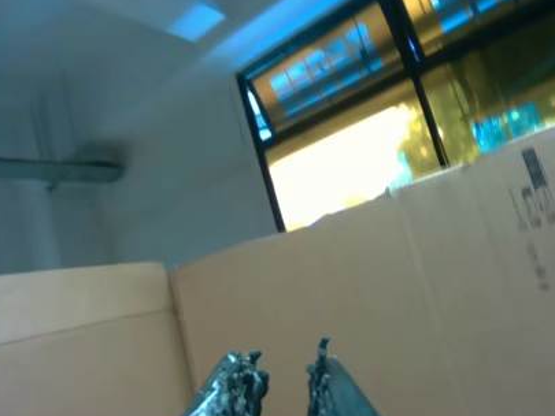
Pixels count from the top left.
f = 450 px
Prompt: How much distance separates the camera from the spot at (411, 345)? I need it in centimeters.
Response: 83 cm

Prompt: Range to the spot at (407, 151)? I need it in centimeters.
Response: 289 cm

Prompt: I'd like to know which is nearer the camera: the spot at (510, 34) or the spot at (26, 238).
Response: The spot at (510, 34)

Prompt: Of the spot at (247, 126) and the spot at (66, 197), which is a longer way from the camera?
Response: The spot at (66, 197)

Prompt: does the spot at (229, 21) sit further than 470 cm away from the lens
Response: No

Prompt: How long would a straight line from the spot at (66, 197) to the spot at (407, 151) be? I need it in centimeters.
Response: 301 cm

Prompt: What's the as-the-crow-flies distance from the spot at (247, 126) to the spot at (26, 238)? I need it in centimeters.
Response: 208 cm

